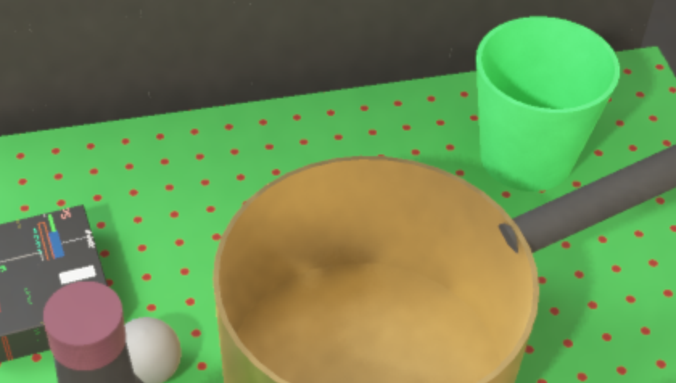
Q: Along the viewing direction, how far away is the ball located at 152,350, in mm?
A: 687
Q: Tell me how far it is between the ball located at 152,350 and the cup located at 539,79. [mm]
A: 324
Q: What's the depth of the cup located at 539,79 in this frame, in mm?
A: 838
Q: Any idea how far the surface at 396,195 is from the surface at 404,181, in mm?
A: 14
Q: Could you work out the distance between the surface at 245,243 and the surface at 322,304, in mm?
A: 79
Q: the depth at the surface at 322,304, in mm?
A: 752
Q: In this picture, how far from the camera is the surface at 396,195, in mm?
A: 728
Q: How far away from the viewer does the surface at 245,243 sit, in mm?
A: 699
